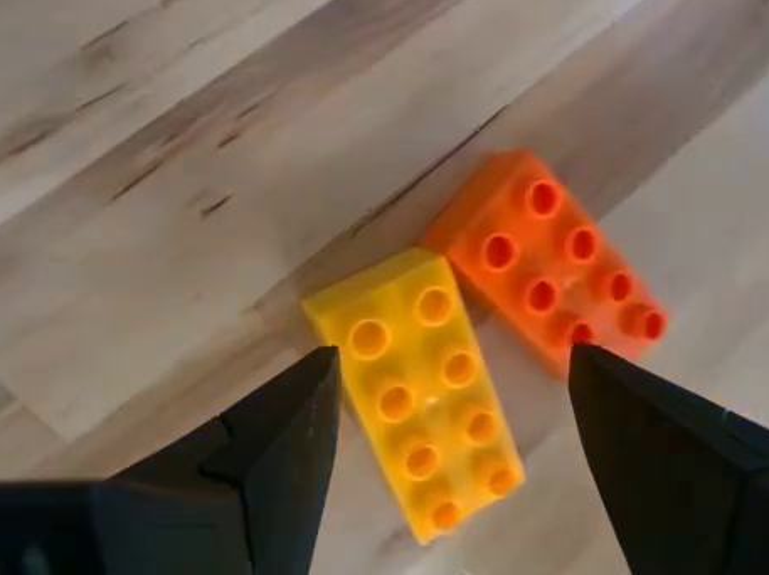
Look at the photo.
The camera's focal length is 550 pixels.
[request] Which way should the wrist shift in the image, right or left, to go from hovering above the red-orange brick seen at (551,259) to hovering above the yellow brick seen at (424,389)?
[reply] left
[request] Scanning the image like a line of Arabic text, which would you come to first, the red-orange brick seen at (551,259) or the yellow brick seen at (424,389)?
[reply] the red-orange brick
